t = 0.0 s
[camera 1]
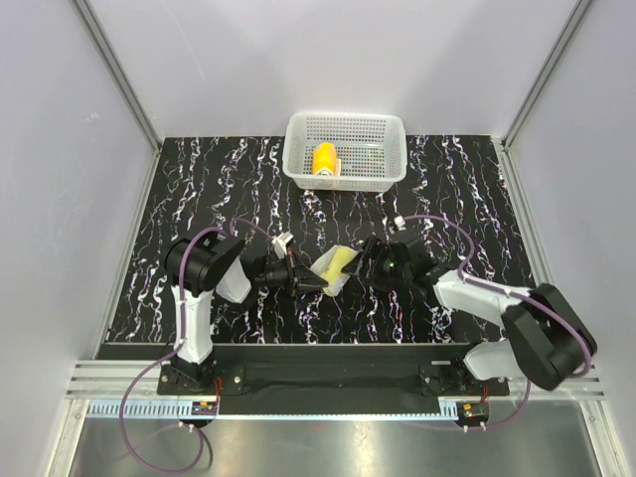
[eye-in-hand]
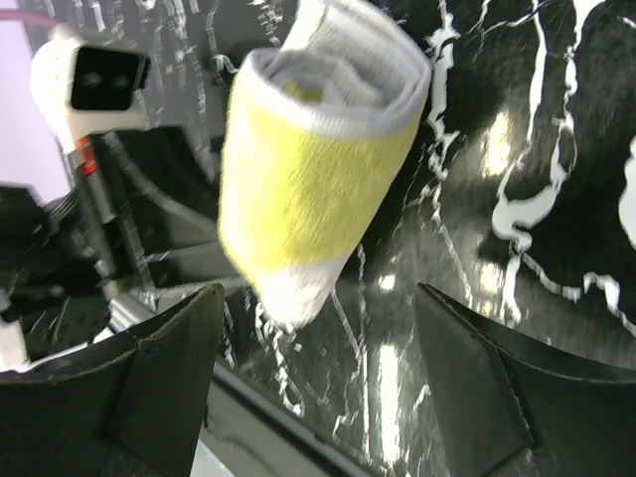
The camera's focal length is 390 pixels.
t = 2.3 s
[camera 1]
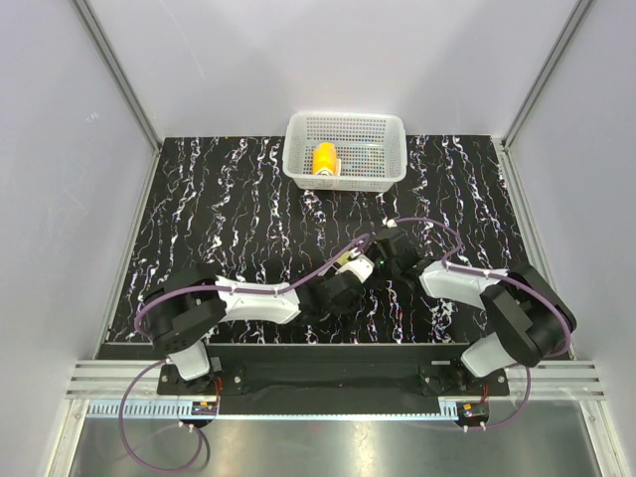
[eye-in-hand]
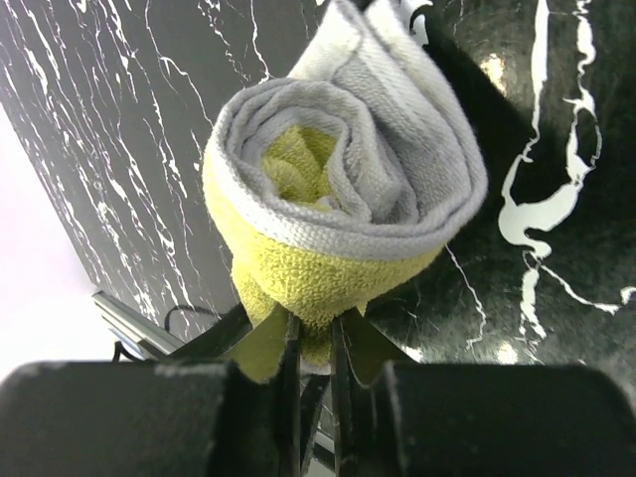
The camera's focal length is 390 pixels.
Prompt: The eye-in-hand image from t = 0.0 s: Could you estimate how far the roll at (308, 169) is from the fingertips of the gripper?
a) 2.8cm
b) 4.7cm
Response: b

